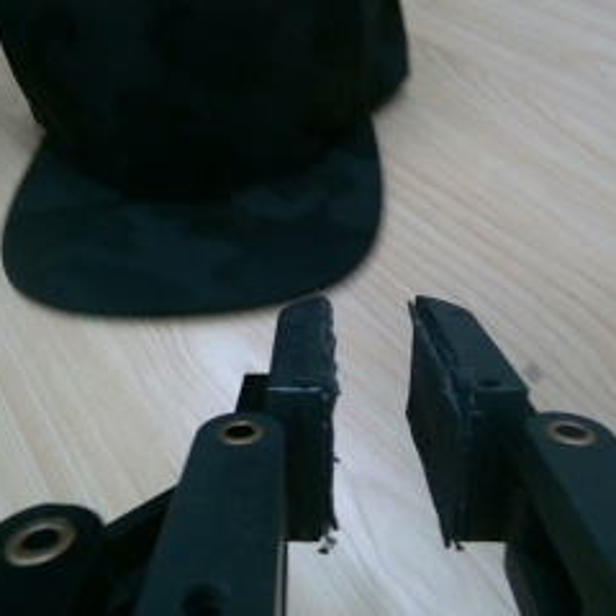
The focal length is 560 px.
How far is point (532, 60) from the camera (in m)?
0.348
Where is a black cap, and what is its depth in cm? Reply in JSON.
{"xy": [201, 198], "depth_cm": 26.8}
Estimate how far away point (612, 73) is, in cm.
33.4
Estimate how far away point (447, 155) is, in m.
0.288
